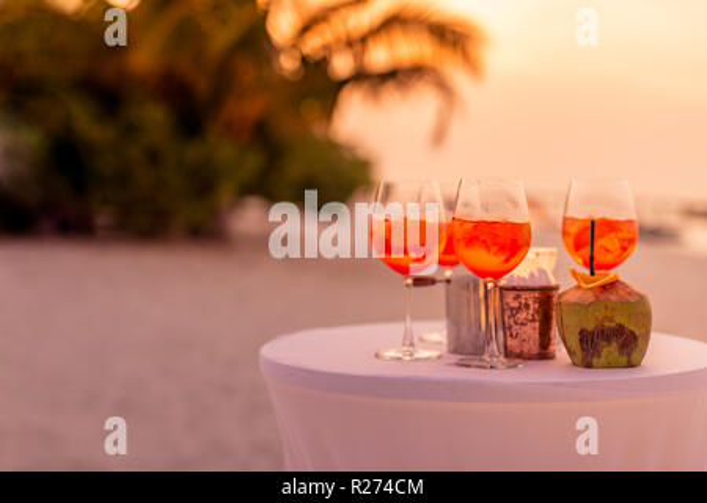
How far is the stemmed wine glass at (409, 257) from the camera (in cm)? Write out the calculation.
Edge pixels: (408, 182), (408, 360)
Actual size ≈ 38.1 cm
Apparent size = 360 - 182 = 178 px
Focal length ≈ 960 px
Depth = focal length · actual size / apparent size = 960 · 38.1 / 178 = 205.5 cm
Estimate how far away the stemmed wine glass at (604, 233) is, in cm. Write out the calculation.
Edge pixels: (594, 179), (594, 275)
Actual size ≈ 21.5 cm
Apparent size = 275 - 179 = 96 px
Depth = focal length · actual size / apparent size = 960 · 21.5 / 96 = 215.0 cm
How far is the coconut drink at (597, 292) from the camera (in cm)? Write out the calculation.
Edge pixels: (604, 180), (604, 368)
Actual size ≈ 38.9 cm
Apparent size = 368 - 180 = 188 px
Depth = focal length · actual size / apparent size = 960 · 38.9 / 188 = 198.6 cm
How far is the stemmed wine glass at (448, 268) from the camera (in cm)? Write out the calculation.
Edge pixels: (450, 206), (428, 342)
Actual size ≈ 32.2 cm
Apparent size = √((450 - 428)² + (342 - 206)²) = 138 px
Depth = focal length · actual size / apparent size = 960 · 32.2 / 138 = 224.0 cm
